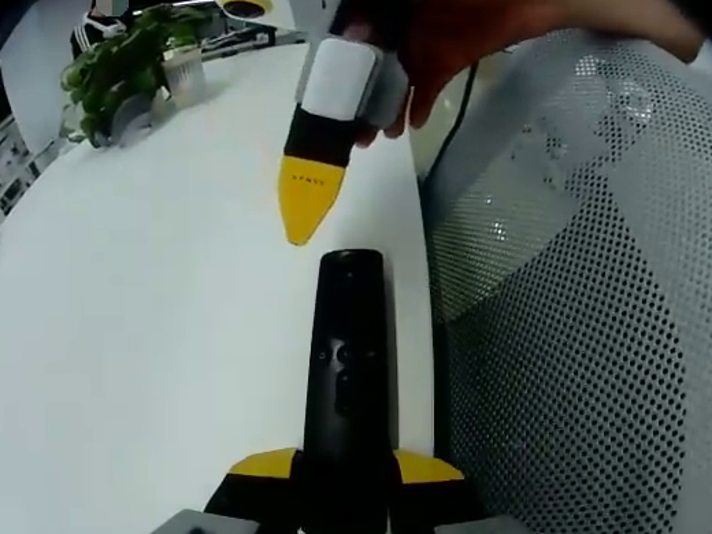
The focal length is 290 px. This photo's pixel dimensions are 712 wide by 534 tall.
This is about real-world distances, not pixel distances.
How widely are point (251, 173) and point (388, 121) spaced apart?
190mm

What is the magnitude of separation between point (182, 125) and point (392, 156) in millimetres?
377

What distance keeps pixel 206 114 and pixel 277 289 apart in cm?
43.2

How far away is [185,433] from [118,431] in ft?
0.179

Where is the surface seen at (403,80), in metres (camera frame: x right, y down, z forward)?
(0.020, -0.081, 0.105)

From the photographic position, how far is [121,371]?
0.134m

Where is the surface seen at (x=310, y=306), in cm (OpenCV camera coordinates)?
(-2.7, 2.3, 16.7)

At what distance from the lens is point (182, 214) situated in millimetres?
228

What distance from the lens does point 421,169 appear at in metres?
0.263

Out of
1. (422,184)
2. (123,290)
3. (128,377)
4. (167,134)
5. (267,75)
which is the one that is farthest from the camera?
(267,75)

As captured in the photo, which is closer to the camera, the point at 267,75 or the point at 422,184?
the point at 422,184

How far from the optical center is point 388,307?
0.542 feet

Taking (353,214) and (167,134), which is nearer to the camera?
(353,214)

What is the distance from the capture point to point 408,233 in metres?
0.204

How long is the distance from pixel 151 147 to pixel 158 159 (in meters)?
0.078

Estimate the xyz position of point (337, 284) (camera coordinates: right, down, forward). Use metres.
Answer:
(-0.009, 0.008, 0.136)

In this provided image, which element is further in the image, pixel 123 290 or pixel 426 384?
pixel 123 290

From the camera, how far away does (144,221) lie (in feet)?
0.747

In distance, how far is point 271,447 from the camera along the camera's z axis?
11.5 cm

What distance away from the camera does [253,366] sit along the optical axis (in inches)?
5.61

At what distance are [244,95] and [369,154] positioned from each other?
1.221ft

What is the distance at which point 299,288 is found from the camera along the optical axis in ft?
0.574

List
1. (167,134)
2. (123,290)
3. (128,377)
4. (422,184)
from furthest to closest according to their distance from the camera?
(167,134) → (422,184) → (123,290) → (128,377)
